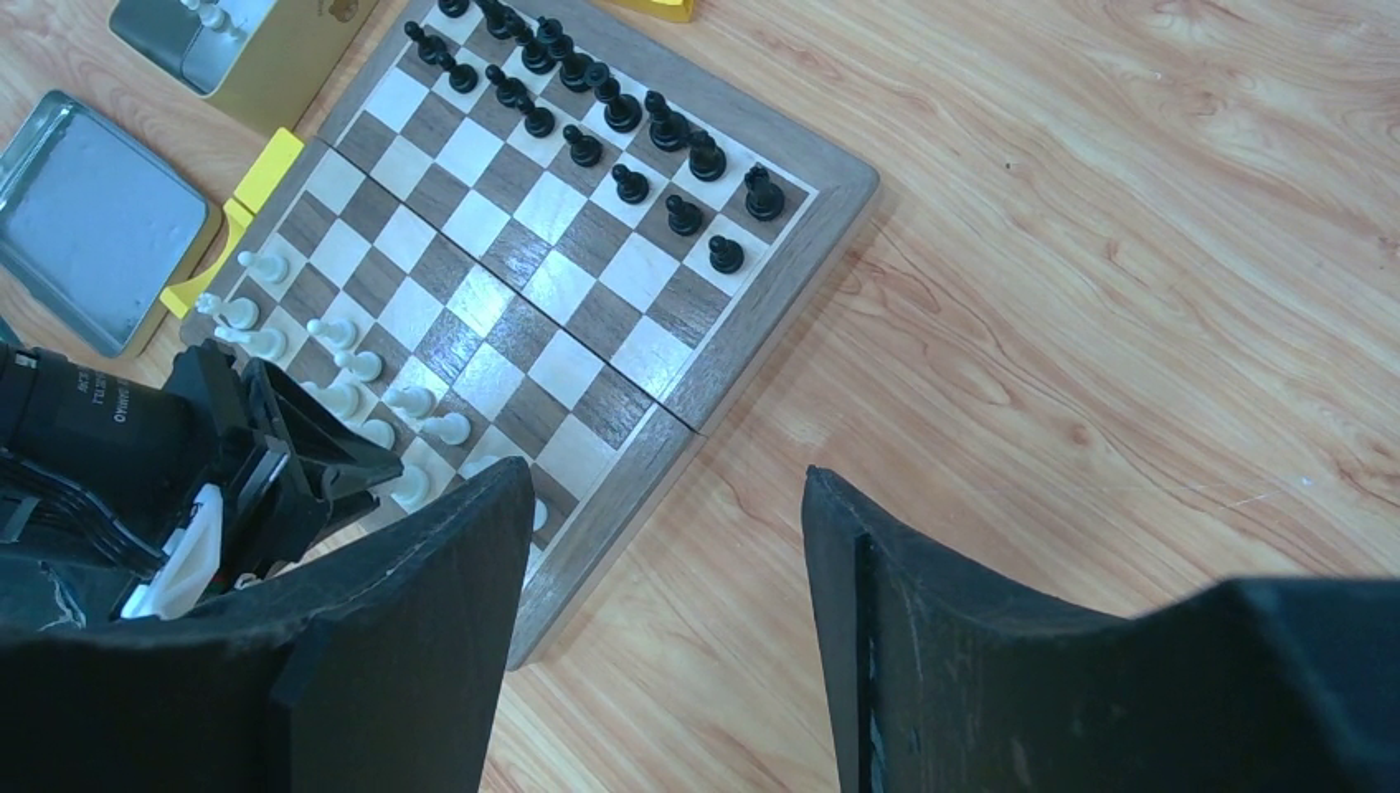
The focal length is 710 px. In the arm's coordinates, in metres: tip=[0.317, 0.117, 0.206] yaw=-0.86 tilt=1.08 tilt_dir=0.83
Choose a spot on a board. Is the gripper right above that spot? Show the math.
Board: pixel (542, 306)
Spot straight below the gripper: (775, 504)
Error right in the image ≈ -0.109 m
Error up in the image ≈ 0.098 m
Image right, in the arm's axes = (cos(yaw), sin(yaw)) = (cos(-0.86), sin(-0.86)) = (0.652, -0.758)
Image up, in the arm's axes = (-sin(yaw), cos(yaw)) = (0.758, 0.652)
Move = error right · image right + error up · image up = -0.109 · (0.652, -0.758) + 0.098 · (0.758, 0.652) = (0.003, 0.147) m
New position = tip + move = (0.317, 0.117) + (0.003, 0.147) = (0.320, 0.264) m
Length of the move = √(0.003² + 0.147²) = 0.147 m
Lined up (within 0.02 m)? 0.147 ≥ 0.02, so no
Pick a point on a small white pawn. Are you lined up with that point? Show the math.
Small white pawn: pixel (362, 364)
Spot straight below the gripper: (775, 504)
Error right in the image ≈ -0.210 m
Error up in the image ≈ 0.074 m
Image right, in the arm's axes = (cos(yaw), sin(yaw)) = (cos(-0.86), sin(-0.86)) = (0.652, -0.758)
Image up, in the arm's axes = (-sin(yaw), cos(yaw)) = (0.758, 0.652)
Move = error right · image right + error up · image up = -0.210 · (0.652, -0.758) + 0.074 · (0.758, 0.652) = (-0.081, 0.207) m
New position = tip + move = (0.317, 0.117) + (-0.081, 0.207) = (0.236, 0.324) m
Length of the move = √((-0.081)² + 0.207²) = 0.222 m
Lined up (within 0.02 m)? 0.222 ≥ 0.02, so no
